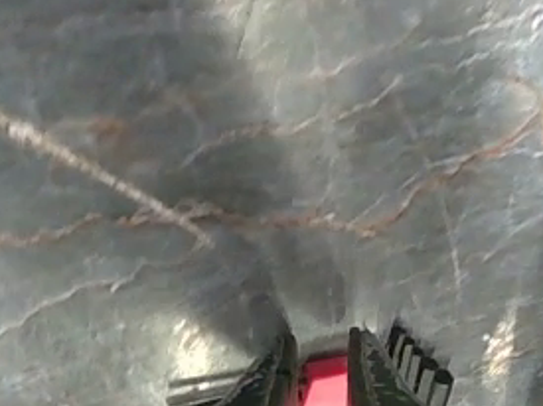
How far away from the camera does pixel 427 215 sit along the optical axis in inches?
5.48

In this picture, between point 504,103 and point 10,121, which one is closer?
point 10,121

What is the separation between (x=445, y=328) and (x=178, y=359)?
58 mm

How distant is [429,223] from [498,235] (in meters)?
0.02

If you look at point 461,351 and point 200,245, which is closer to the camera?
point 200,245

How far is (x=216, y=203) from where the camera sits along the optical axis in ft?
0.40

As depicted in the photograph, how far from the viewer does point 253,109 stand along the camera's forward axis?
11.4 cm

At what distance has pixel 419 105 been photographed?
0.404ft

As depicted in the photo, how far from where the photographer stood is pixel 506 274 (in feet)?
0.52

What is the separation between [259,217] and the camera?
126 mm

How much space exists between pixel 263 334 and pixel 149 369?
22 mm

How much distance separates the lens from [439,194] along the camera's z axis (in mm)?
136

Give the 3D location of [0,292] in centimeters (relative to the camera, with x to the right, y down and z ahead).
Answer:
(-4.1, 1.4, 11.9)

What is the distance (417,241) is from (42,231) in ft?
0.22

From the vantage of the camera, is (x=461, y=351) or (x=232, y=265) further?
(x=461, y=351)

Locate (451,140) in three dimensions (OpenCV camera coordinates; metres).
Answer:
(0.030, -0.010, 0.130)

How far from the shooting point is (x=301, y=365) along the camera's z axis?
0.504 feet
